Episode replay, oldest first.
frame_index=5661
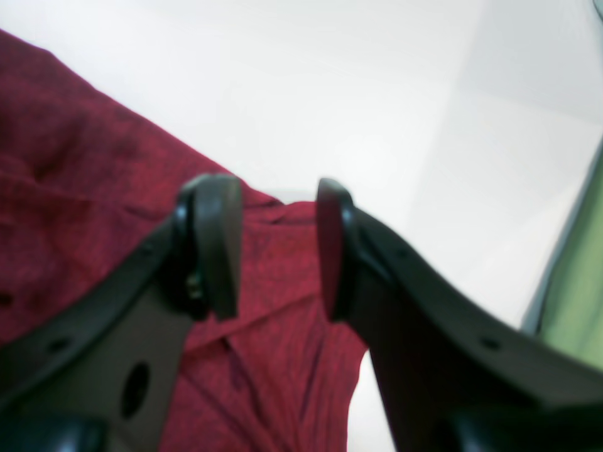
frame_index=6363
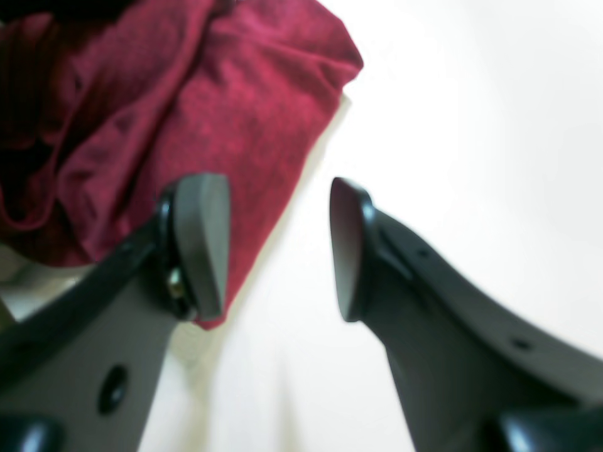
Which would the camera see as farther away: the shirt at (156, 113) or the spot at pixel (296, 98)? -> spot at pixel (296, 98)
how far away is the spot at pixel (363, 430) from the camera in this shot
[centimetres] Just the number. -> 18.1
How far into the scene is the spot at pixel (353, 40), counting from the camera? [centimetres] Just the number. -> 20.9
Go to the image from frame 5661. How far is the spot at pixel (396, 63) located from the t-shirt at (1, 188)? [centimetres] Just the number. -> 25.5
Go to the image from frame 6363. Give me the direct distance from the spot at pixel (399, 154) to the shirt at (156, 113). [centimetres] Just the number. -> 14.1
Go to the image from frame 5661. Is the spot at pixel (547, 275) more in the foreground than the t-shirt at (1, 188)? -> No
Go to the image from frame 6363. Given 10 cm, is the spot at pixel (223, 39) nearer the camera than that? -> No
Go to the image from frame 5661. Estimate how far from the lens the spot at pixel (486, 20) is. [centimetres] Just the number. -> 29.1
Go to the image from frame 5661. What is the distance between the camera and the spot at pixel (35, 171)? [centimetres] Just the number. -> 16.2
